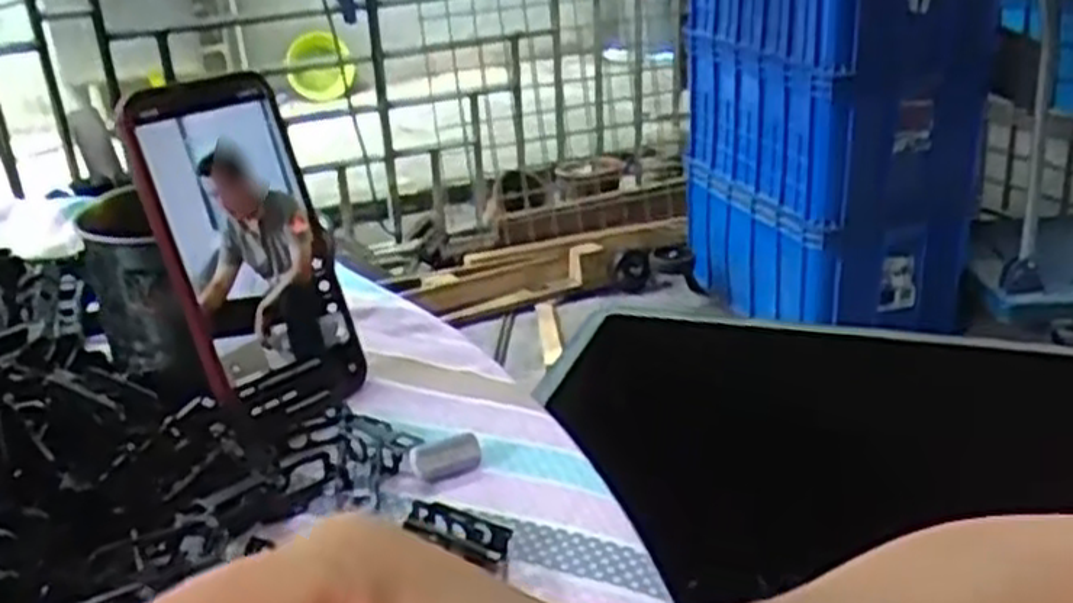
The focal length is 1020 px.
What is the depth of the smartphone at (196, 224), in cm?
46.5
